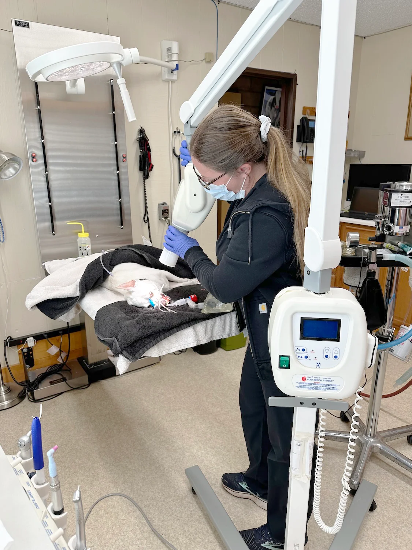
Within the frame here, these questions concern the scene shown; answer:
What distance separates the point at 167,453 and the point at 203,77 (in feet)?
8.32

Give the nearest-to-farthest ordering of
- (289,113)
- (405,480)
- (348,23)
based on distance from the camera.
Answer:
1. (348,23)
2. (405,480)
3. (289,113)

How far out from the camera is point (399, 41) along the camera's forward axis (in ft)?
11.8

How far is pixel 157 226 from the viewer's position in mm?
2961

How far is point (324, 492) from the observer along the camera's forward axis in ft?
5.71

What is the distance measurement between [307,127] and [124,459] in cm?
309

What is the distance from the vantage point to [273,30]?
83 centimetres

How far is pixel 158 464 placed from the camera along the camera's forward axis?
6.23 feet

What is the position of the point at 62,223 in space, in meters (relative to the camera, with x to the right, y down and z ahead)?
(-0.90, -0.32, 2.47)

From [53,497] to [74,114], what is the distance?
2244mm

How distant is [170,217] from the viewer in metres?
2.98

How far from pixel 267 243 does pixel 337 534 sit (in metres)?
1.16

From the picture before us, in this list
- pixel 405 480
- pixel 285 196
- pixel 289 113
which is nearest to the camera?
pixel 285 196

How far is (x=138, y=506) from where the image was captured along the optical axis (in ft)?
5.42

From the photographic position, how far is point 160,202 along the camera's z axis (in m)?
2.93

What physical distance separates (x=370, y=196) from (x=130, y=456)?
3016 mm

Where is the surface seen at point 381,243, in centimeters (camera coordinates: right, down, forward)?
(77, -14, 172)

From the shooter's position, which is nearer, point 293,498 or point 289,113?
point 293,498

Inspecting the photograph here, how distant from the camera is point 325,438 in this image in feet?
6.55

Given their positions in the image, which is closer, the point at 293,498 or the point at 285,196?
the point at 293,498

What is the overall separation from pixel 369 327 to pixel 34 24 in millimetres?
2325

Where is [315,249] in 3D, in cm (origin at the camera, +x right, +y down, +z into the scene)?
(20, -4, 70)

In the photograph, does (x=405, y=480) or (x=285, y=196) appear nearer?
(x=285, y=196)
